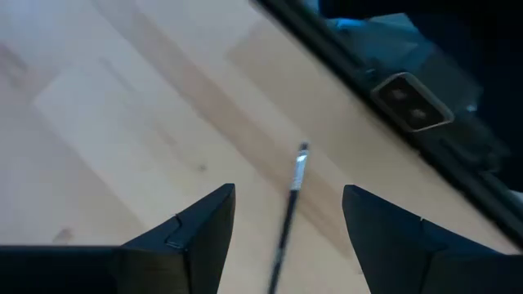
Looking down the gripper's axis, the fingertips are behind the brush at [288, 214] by 3.0 inches.
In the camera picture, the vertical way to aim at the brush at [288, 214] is down.
